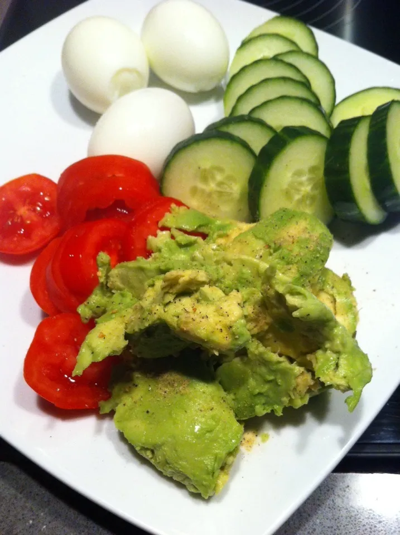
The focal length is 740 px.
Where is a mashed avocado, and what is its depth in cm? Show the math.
Location: (221, 335)
Edge pixels: (114, 417), (331, 246)
Apparent size = √((331 - 114)² + (417 - 246)²) = 276 px
Physical size ≈ 10.7 cm
Distance from the camera = focal length · physical size / apparent size = 740 · 10.7 / 276 = 28.7 cm
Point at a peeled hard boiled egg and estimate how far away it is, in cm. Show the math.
Location: (143, 126)
Edge pixels: (88, 143), (190, 113)
Apparent size = √((190 - 88)² + (143 - 113)²) = 106 px
Physical size ≈ 5.2 cm
Distance from the camera = focal length · physical size / apparent size = 740 · 5.2 / 106 = 36.3 cm
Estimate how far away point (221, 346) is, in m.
0.267
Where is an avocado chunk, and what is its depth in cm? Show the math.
Location: (179, 421)
Edge pixels: (135, 369), (227, 477)
Apparent size = √((227 - 135)² + (477 - 369)²) = 142 px
Physical size ≈ 5.4 cm
Distance from the camera = focal length · physical size / apparent size = 740 · 5.4 / 142 = 28.1 cm
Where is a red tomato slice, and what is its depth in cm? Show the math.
Location: (104, 186)
Edge pixels: (58, 197), (152, 175)
Apparent size = √((152 - 58)² + (197 - 175)²) = 97 px
Physical size ≈ 4.4 cm
Distance from the camera = focal length · physical size / apparent size = 740 · 4.4 / 97 = 33.6 cm
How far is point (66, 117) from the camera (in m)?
0.402
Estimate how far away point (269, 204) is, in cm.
34.0
